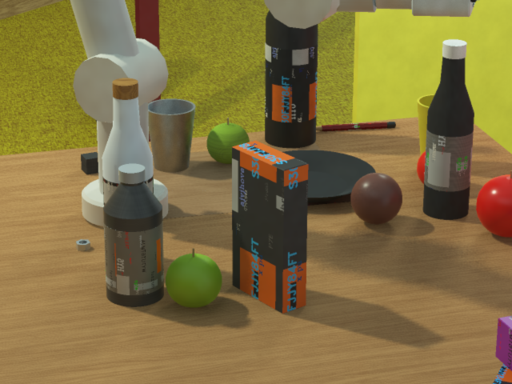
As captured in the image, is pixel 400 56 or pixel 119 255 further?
pixel 400 56

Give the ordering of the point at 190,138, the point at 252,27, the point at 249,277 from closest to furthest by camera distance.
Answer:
the point at 249,277 → the point at 190,138 → the point at 252,27

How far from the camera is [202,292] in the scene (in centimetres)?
171.9

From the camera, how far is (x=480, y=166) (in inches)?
85.51

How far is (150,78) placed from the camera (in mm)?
1915

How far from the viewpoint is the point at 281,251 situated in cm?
170.9

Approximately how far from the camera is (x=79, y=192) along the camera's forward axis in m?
2.074

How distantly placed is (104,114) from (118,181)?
144mm

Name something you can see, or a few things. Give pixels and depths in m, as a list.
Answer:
- bottle (449, 139): 1.948 m

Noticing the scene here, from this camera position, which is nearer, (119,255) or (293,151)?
(119,255)

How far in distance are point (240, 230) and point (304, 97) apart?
1.609 ft

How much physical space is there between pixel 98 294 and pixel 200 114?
3.360 metres

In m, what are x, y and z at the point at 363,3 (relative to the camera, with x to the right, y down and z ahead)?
(0.118, -0.207, 1.679)

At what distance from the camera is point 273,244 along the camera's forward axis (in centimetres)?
171.8

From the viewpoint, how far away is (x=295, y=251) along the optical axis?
171.8cm

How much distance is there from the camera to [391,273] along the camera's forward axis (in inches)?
72.36

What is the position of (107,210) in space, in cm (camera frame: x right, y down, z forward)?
(-16.8, 2.0, 172.5)

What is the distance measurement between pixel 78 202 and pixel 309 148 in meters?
0.379
